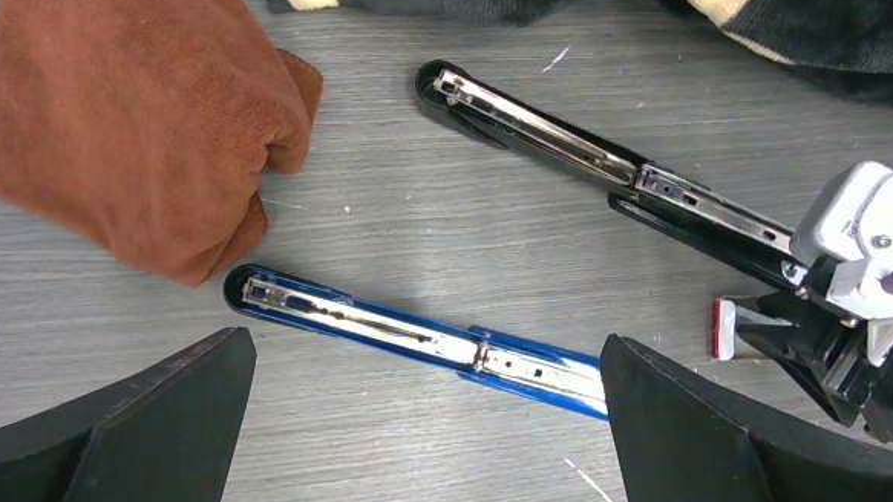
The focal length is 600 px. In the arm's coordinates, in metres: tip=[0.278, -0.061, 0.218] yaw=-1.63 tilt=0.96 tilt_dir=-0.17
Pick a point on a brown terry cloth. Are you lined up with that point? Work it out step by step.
Brown terry cloth: pixel (143, 101)
Spot straight below the gripper: (379, 326)
Gap right in the picture ≈ -0.108 m
Gap up in the picture ≈ 0.098 m
Picture right, in the arm's axes = (cos(yaw), sin(yaw)) = (cos(-1.63), sin(-1.63)) = (-0.059, -0.998)
Picture up, in the arm's axes = (-sin(yaw), cos(yaw)) = (0.998, -0.059)
Move = gap right * picture right + gap up * picture up = -0.108 * (-0.059, -0.998) + 0.098 * (0.998, -0.059) = (0.104, 0.102) m
New position = tip + move = (0.278, -0.061) + (0.104, 0.102) = (0.382, 0.041) m
Length of the move = sqrt(0.104^2 + 0.102^2) = 0.146 m
Lined up (within 0.02 m)? 0.146 >= 0.02, so no
